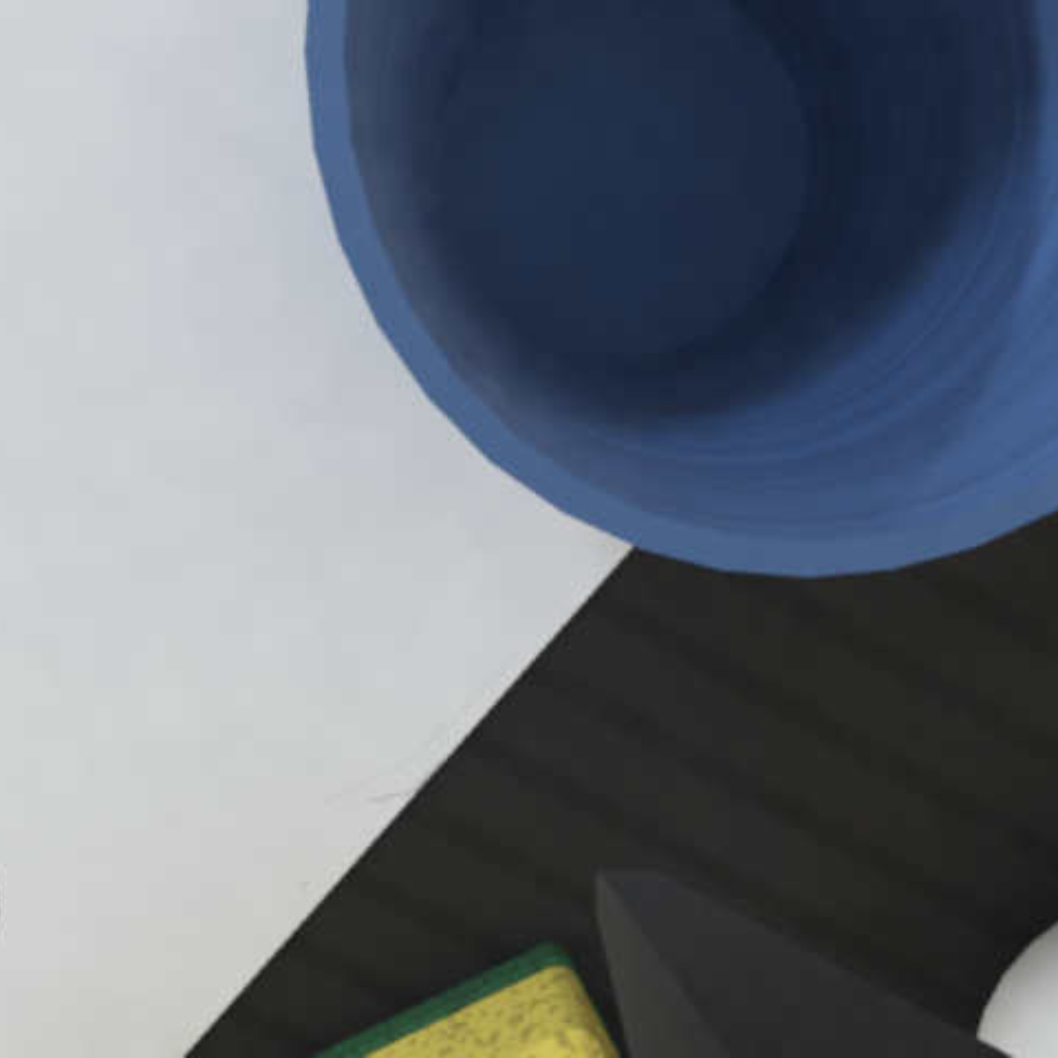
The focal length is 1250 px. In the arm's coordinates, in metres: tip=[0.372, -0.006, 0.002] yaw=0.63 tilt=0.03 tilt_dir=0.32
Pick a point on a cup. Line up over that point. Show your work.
Cup: pixel (818, 245)
Where the gripper would land: (317, 708)
Error right in the image ≈ 0.070 m
Error up in the image ≈ 0.069 m
Image right, in the arm's axes = (cos(yaw), sin(yaw)) = (cos(0.63), sin(0.63)) = (0.808, 0.589)
Image up, in the arm's axes = (-sin(yaw), cos(yaw)) = (-0.589, 0.808)
Move = error right · image right + error up · image up = 0.070 · (0.808, 0.589) + 0.069 · (-0.589, 0.808) = (0.016, 0.097) m
New position = tip + move = (0.372, -0.006) + (0.016, 0.097) = (0.388, 0.091) m
Length of the move = √(0.016² + 0.097²) = 0.098 m
Lined up to begin with (within 0.02 m)? 0.098 ≥ 0.02, so no
